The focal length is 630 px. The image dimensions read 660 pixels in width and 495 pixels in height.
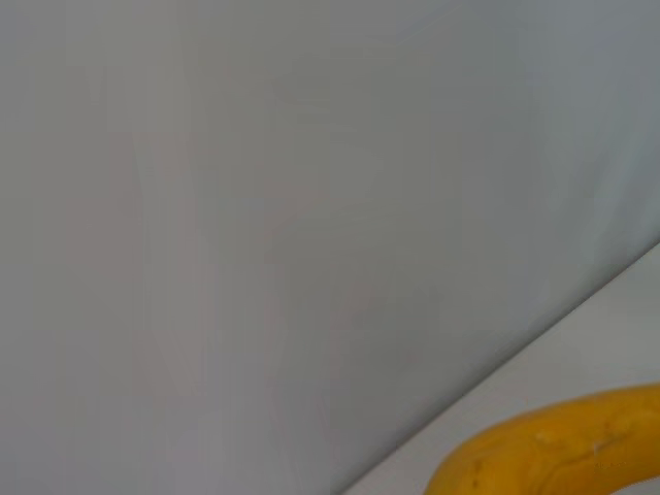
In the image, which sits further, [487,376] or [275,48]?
[487,376]

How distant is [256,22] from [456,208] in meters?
0.20

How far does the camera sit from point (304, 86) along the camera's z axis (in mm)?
317

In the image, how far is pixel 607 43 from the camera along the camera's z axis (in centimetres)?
44.0

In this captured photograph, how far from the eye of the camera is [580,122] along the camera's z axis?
18.01 inches

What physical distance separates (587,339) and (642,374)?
0.184ft

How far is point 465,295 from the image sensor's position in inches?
18.74

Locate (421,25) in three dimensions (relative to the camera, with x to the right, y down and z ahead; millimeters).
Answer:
(53, -123, 344)

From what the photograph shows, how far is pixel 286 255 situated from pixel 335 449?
7.16 inches

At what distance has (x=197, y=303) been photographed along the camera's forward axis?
1.100 ft

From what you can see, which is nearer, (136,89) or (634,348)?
(136,89)

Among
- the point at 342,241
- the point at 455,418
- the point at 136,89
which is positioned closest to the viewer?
the point at 136,89

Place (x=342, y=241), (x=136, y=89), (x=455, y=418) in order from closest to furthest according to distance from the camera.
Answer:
(x=136, y=89)
(x=342, y=241)
(x=455, y=418)

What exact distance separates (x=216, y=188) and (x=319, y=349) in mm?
144

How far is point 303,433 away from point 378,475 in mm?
91

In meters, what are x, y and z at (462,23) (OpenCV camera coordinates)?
(0.079, -0.130, 0.361)

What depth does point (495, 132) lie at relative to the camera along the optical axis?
41.3 centimetres

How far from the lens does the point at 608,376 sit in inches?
20.60

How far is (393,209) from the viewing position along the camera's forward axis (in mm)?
392

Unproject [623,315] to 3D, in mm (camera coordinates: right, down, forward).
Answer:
(272, 59, 575)

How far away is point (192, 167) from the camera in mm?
300

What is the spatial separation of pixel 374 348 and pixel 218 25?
0.25 m

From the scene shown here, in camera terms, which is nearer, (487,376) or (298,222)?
(298,222)
